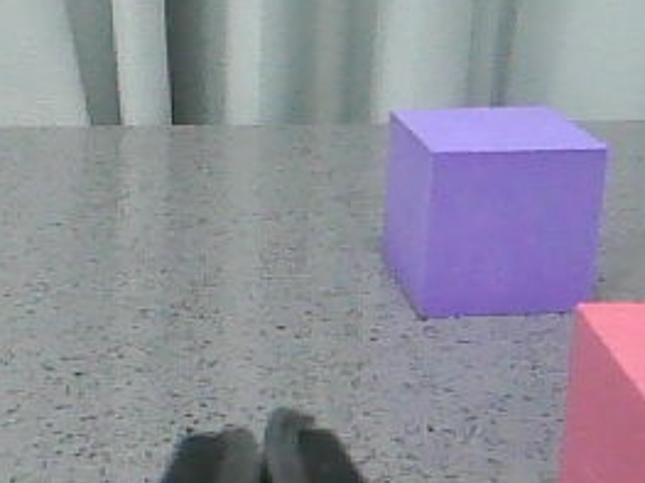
**Is the breadth of the purple cube located at x=494, y=187 smaller than 100 millimeters?**
Yes

**I'd like the distance from the camera to the purple cube located at x=494, y=187. Roughly is fine.**
Approximately 399 millimeters.

